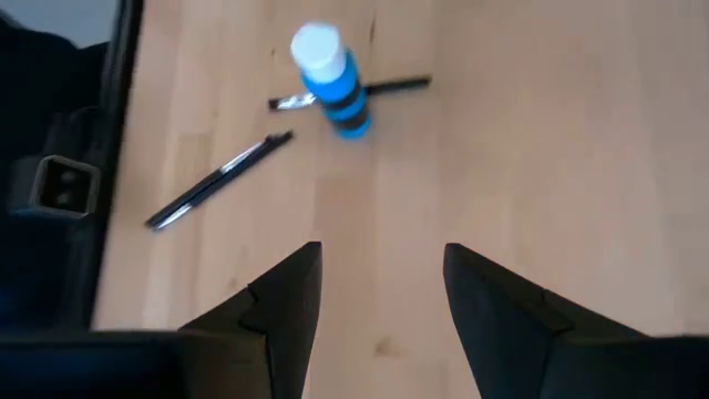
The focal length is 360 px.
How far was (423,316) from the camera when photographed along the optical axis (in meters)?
0.246

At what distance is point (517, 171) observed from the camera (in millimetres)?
253

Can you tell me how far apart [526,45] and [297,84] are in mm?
182

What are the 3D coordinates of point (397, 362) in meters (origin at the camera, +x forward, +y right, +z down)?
(0.243, 0.030, 0.112)

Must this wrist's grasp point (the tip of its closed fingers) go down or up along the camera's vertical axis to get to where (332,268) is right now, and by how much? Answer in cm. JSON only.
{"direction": "down", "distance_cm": 3.4}

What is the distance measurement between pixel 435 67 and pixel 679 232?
197 mm

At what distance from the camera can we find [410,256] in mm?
256

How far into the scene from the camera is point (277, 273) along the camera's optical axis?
81mm

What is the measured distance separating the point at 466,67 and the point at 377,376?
23.6 centimetres

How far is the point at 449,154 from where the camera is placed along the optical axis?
0.265 m

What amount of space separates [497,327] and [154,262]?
29.4 cm

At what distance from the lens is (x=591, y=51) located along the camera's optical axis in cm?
26.1

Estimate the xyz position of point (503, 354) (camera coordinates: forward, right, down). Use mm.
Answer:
(73, 31, 32)

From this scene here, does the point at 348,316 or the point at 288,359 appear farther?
the point at 348,316

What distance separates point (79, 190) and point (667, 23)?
46.5 centimetres

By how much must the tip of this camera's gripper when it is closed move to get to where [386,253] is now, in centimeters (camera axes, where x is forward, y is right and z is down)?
(15.0, 1.3, 2.2)

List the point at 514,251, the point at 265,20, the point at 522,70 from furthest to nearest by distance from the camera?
the point at 265,20
the point at 522,70
the point at 514,251

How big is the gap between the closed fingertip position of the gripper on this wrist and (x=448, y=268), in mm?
18

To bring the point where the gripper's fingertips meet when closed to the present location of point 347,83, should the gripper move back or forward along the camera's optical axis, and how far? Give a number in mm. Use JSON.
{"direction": "forward", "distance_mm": 105}

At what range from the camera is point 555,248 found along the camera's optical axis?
0.238 metres

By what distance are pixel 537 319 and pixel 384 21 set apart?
290mm

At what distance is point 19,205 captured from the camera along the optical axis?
0.261 meters

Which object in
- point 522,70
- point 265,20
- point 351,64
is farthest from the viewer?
point 265,20

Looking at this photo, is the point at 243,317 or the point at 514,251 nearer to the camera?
the point at 243,317

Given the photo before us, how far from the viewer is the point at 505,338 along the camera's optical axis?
0.072 m

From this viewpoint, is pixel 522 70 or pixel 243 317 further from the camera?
pixel 522 70

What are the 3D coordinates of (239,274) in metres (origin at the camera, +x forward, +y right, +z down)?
(0.278, -0.088, 0.060)
